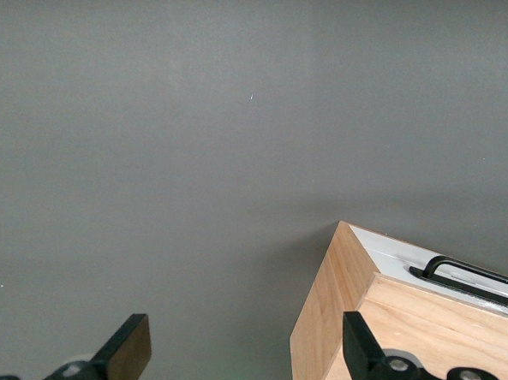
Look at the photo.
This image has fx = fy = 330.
Question: What's the distance between the gripper's fingertips and the black handle seen at <428, 274>? [centimeters] Answer in JSON.
Answer: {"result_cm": 33.9}

